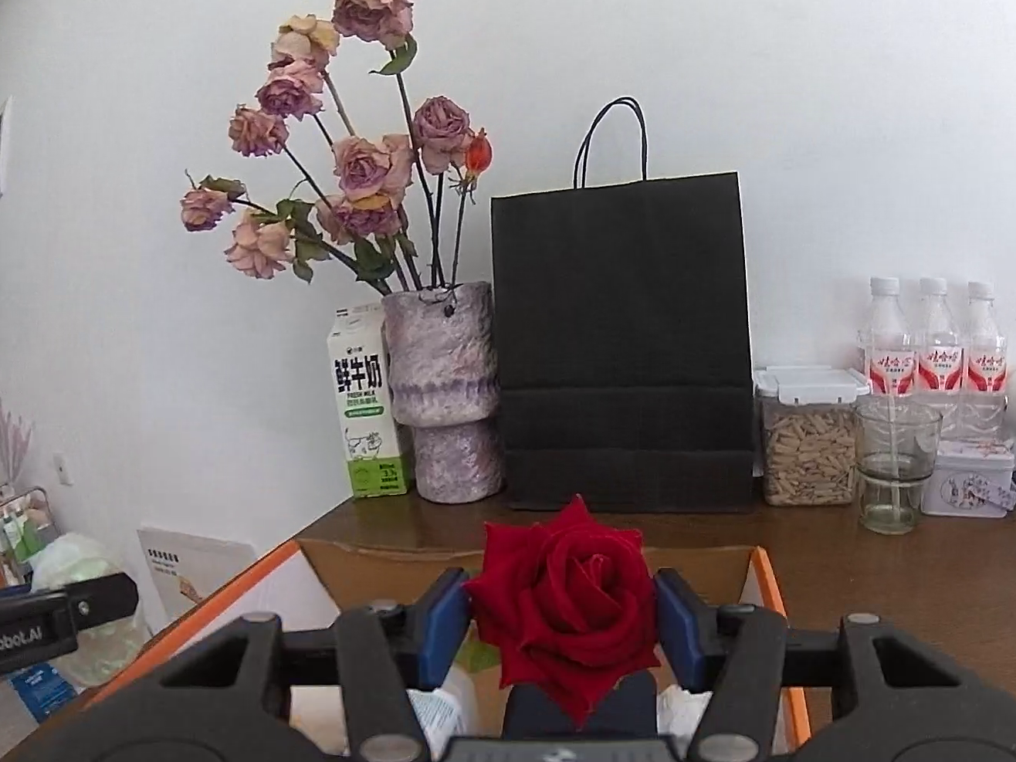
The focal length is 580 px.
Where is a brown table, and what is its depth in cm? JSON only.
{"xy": [986, 621], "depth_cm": 32.0}
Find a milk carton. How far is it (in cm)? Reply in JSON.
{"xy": [364, 401], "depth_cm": 67.3}
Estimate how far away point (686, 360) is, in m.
0.541
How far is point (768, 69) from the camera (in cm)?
52.5
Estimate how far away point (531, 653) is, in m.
0.122
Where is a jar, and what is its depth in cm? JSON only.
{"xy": [808, 440], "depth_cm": 53.4}
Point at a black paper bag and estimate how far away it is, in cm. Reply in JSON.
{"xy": [623, 351], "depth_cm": 56.1}
